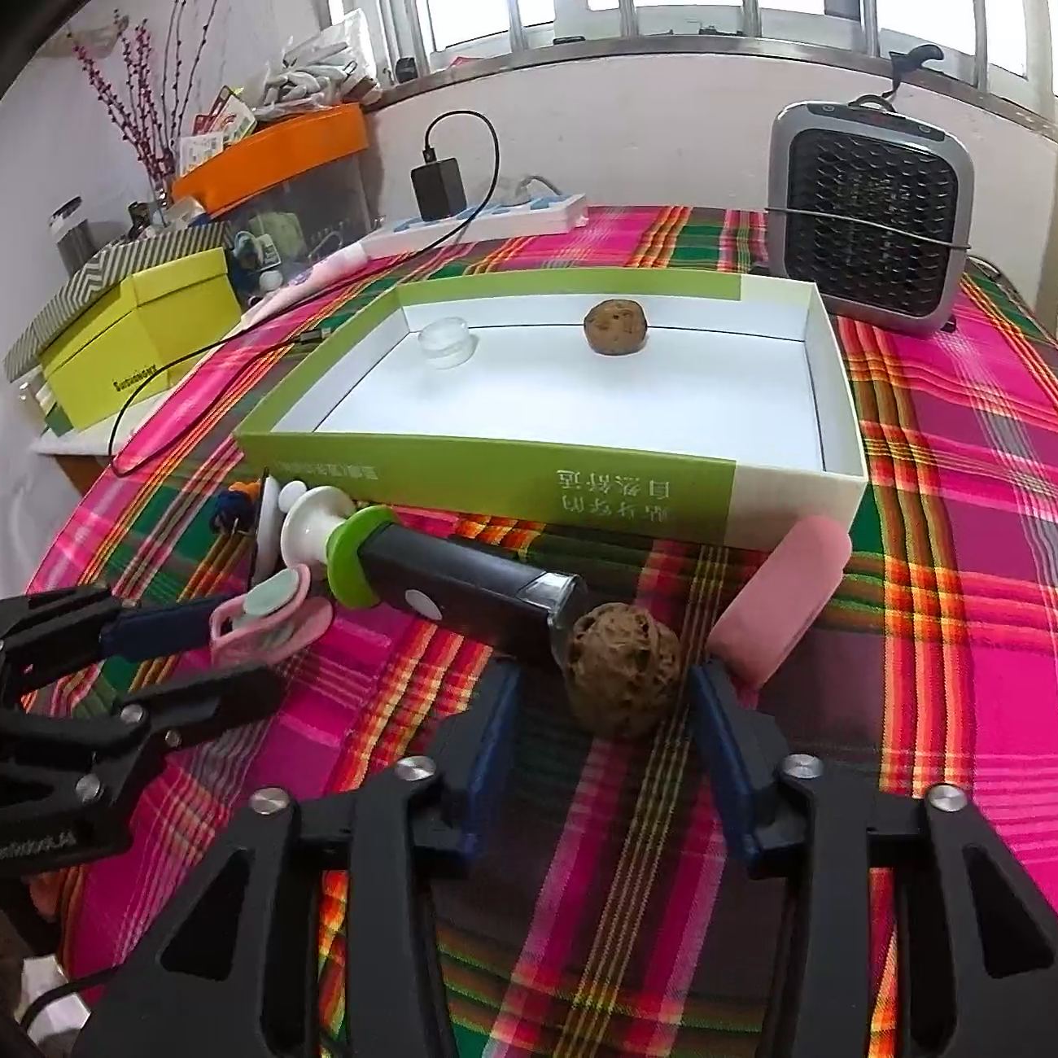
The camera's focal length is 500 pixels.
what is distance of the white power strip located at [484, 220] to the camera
402 millimetres
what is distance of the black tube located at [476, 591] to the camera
124 millimetres
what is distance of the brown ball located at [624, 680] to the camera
107 millimetres
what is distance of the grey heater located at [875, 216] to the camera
191 millimetres
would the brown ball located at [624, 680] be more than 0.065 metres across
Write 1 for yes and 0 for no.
0
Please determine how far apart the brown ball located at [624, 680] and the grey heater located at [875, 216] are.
258 millimetres
